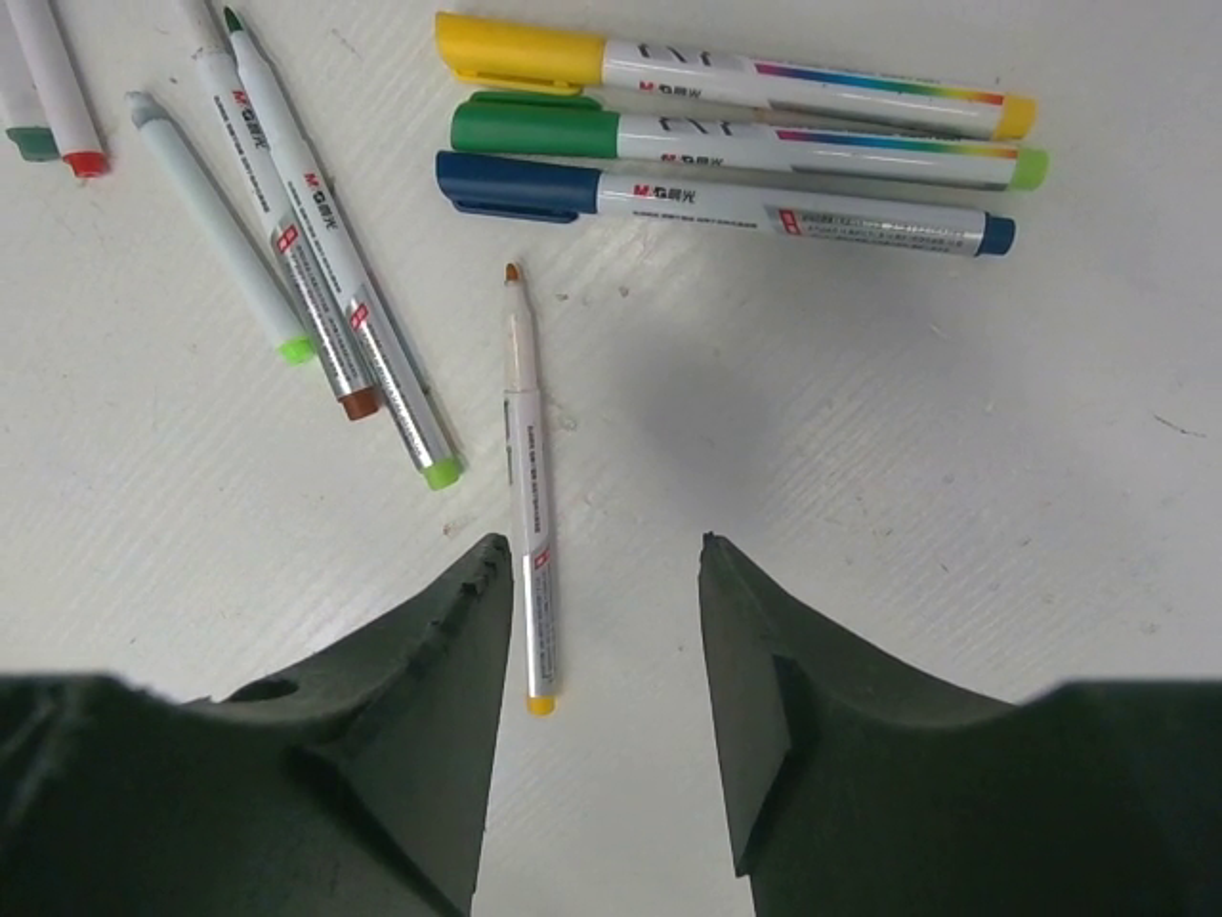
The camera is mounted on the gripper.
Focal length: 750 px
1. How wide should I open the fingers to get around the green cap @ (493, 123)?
For the green cap @ (493, 123), the width is 1.5 centimeters.
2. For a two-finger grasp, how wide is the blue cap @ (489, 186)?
To grasp the blue cap @ (489, 186), the gripper must open about 1.4 centimeters.
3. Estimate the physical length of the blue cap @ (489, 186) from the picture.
Lengthwise, the blue cap @ (489, 186) comes in at around 4.1 centimeters.
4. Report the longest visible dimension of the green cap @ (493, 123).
Along its longest axis, the green cap @ (493, 123) measures 4.1 centimeters.
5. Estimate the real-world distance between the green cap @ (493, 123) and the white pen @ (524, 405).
The distance from the green cap @ (493, 123) to the white pen @ (524, 405) is 7.2 centimeters.
